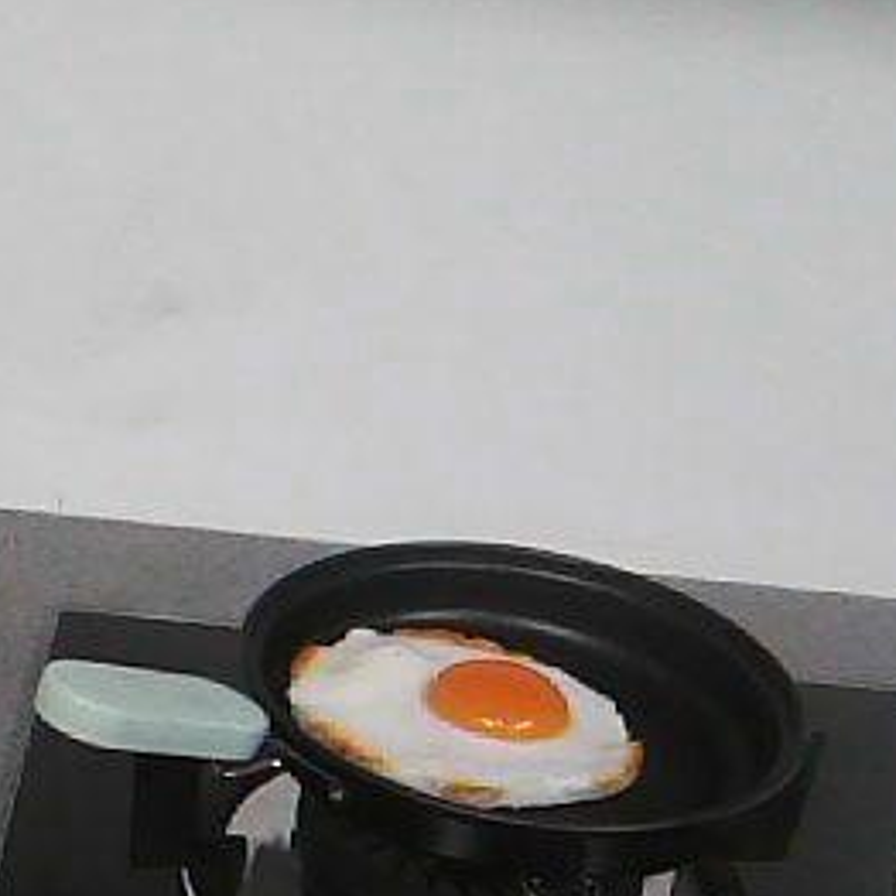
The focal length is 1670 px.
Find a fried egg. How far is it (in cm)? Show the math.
Pixel: (466, 719)
Edge pixels: (293, 675), (641, 762)
Apparent size = √((641 - 293)² + (762 - 675)²) = 359 px
Actual size ≈ 10.5 cm
Distance = focal length × actual size / apparent size = 1670 × 10.5 / 359 = 48.8 cm
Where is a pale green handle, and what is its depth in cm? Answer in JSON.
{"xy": [124, 709], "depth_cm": 39.9}
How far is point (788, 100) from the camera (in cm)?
67.5
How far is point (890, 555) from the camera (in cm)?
77.8
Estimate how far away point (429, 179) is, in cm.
69.4
